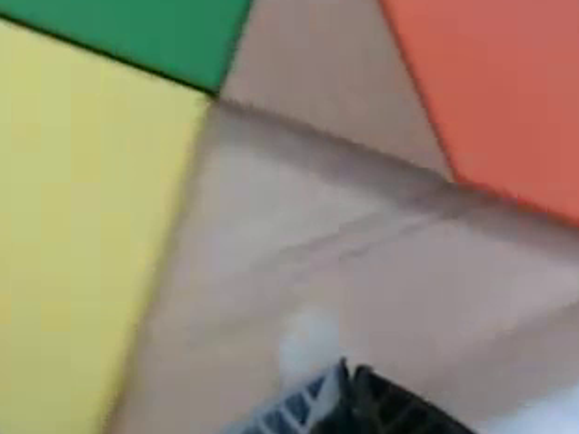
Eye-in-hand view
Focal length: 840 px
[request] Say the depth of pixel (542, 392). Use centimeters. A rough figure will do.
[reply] Looks like 12 cm.
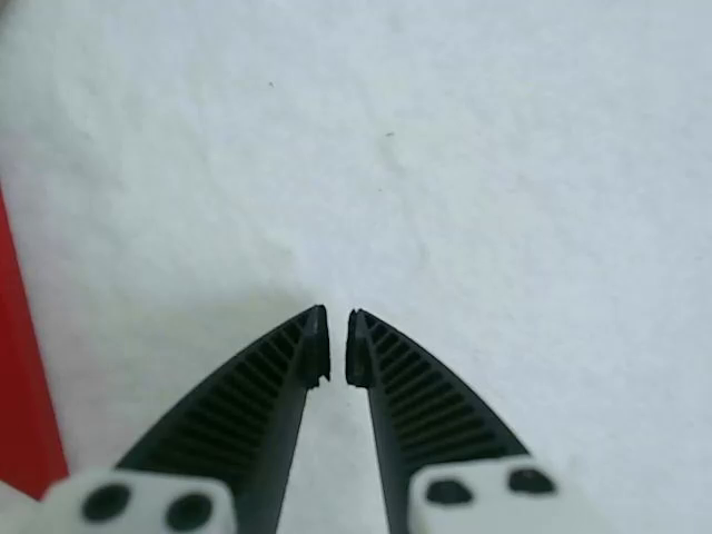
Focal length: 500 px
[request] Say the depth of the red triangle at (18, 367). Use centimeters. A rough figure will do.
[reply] Looks like 13 cm.
